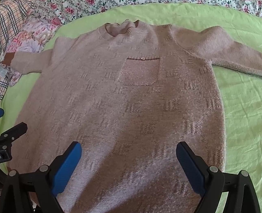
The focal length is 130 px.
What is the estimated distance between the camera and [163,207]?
0.322 feet

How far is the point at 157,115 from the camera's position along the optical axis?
177 millimetres

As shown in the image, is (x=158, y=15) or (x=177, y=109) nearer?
(x=177, y=109)

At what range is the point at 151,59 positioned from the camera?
267 millimetres

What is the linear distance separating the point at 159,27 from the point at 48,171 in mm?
418

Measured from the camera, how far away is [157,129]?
16.3 cm

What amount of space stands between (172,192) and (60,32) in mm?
724

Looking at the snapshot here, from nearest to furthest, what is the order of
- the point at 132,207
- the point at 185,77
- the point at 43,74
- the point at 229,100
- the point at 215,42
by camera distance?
the point at 132,207 < the point at 229,100 < the point at 185,77 < the point at 215,42 < the point at 43,74

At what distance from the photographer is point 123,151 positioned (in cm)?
16.2

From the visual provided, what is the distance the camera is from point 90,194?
0.431 feet

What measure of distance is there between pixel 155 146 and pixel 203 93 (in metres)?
0.104

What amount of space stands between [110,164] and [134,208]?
6.9cm

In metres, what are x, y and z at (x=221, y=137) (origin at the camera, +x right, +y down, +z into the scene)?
(0.108, 0.036, 0.117)

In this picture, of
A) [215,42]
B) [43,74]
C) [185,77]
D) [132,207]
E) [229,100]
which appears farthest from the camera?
[43,74]

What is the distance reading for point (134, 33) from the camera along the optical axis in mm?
315

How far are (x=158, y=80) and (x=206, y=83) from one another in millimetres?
86

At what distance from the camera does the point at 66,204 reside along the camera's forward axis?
124 mm

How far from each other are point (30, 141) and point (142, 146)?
242 millimetres

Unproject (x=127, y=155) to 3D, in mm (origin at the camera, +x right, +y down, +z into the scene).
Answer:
(-5, 64, 156)

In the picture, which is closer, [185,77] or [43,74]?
[185,77]

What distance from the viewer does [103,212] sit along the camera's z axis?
0.375ft

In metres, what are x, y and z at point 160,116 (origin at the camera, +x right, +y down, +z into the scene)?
(0.042, 0.014, 0.174)

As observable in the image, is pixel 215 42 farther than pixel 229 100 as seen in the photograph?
Yes
